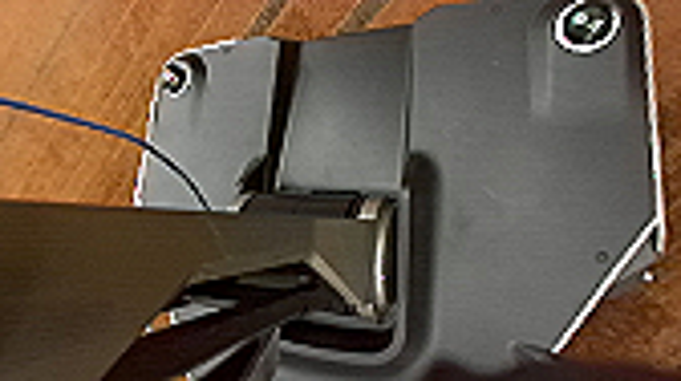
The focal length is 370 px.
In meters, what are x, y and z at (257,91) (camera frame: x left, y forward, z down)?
(0.116, 0.513, -0.139)

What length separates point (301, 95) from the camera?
1.694 feet

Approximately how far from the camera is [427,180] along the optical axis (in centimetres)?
39.0

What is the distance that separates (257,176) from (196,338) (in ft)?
1.116

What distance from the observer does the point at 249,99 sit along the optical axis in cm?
51.5

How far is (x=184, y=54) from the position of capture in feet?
1.826

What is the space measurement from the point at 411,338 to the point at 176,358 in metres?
0.259

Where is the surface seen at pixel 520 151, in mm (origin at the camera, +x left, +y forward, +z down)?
(-183, 372, -39)

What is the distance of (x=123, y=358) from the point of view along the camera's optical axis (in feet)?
0.480

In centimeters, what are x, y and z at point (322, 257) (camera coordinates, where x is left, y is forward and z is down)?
(1.3, 25.8, 4.7)

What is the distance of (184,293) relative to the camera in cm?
23.7

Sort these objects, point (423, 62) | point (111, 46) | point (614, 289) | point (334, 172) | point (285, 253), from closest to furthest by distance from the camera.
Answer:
point (285, 253) → point (614, 289) → point (423, 62) → point (334, 172) → point (111, 46)

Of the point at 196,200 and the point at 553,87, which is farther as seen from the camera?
the point at 196,200

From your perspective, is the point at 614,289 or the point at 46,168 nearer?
the point at 614,289

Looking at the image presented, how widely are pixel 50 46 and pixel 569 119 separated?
137.8 cm

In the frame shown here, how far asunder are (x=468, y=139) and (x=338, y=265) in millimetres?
209

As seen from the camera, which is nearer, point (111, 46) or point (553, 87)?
point (553, 87)

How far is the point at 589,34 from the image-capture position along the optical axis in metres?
0.362

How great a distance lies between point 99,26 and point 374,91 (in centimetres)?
95.6

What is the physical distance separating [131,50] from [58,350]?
106.8 centimetres

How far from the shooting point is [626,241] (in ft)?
1.081

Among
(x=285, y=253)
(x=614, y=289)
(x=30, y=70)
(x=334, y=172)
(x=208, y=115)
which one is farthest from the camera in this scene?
(x=30, y=70)

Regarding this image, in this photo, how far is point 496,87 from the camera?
39.0 centimetres
